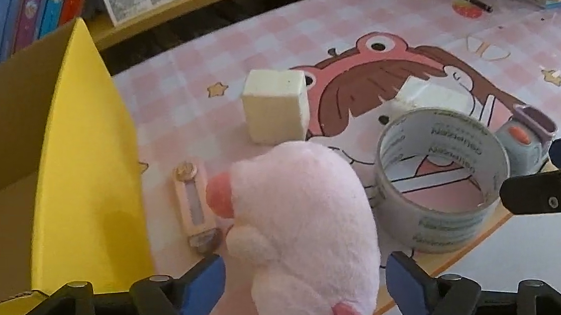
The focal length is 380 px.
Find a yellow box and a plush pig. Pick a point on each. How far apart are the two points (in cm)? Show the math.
Yellow box: at (71, 175), depth ≈ 15.1 cm
Plush pig: at (307, 255), depth ≈ 16.0 cm
Difference across the image ≈ 11.6 cm
Depth difference = 16.0 − 15.1 = 0.9 cm
Total distance = √(difference across the image² + depth difference²) = √(11.6² + 0.9²) = 11.6 cm
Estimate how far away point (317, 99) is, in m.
0.308
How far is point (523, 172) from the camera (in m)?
0.214
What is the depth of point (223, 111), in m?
0.308
